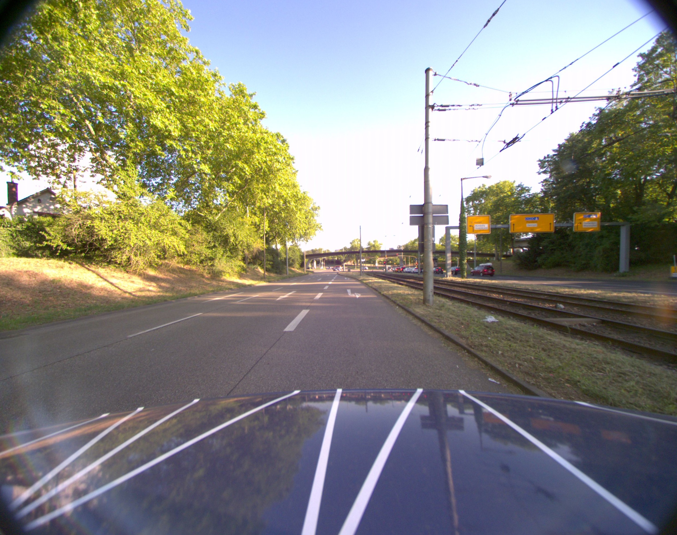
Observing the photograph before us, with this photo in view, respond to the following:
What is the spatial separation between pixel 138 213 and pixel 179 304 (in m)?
8.90

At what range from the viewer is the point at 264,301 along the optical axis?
12578 mm

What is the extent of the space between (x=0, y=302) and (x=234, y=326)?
9315mm

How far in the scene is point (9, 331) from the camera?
6.68 m

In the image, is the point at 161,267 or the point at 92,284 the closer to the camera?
the point at 92,284

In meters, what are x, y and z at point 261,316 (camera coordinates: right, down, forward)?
(-2.83, 1.67, 8.53)

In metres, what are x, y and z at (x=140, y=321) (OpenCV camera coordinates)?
(-6.96, 1.80, 8.29)

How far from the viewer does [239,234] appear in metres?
24.7

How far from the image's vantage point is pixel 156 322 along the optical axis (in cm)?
817

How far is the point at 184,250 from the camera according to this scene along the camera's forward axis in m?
16.8

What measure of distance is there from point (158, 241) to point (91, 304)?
5.91 m

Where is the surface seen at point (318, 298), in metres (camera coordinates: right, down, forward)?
(-1.19, 1.55, 13.00)

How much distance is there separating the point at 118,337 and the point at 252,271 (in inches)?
1197

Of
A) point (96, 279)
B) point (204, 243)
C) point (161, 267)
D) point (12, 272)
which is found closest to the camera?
point (12, 272)

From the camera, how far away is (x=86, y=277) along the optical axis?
13.2 metres

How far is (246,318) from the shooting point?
836 centimetres

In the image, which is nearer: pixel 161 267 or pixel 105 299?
pixel 105 299

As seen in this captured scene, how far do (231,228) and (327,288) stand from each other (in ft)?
43.7

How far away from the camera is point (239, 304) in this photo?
1162 cm

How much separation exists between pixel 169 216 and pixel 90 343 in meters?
11.9

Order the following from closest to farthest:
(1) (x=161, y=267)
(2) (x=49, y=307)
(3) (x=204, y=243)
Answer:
(2) (x=49, y=307)
(1) (x=161, y=267)
(3) (x=204, y=243)

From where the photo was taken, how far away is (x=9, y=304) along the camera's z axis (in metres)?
8.75

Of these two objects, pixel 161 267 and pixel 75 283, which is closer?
pixel 75 283
